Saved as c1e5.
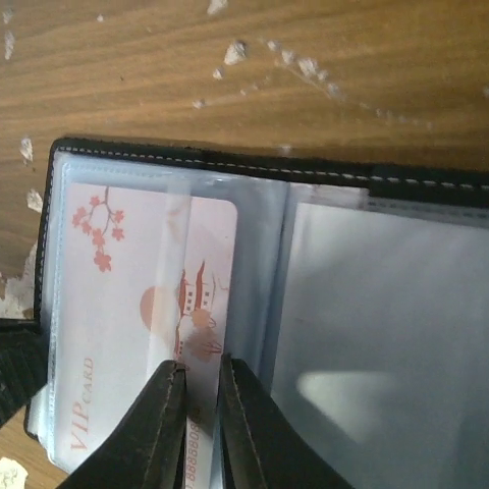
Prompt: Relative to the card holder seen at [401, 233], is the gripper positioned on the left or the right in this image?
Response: Left.

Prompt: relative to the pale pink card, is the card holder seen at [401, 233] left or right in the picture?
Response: Right.

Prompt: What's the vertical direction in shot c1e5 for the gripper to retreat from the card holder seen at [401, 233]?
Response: Down.

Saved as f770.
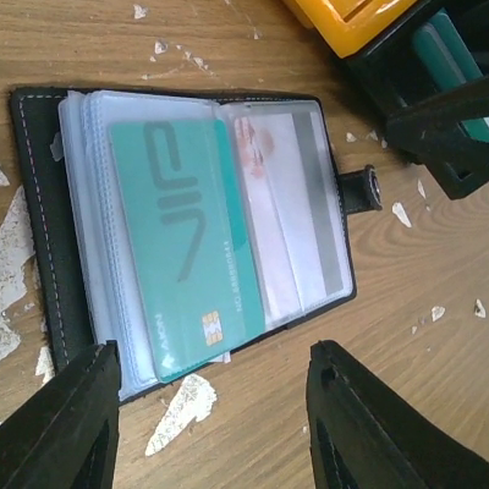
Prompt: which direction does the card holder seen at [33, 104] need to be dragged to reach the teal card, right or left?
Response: Right.

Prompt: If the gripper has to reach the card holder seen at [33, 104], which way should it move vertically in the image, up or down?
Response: Up.

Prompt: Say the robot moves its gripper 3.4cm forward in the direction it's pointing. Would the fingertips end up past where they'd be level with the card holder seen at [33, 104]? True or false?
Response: False.

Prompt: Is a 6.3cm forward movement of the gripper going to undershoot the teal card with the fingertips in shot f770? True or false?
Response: True.

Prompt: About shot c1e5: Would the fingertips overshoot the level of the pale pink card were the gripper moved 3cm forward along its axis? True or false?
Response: True.

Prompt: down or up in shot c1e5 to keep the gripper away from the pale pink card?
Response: Down.

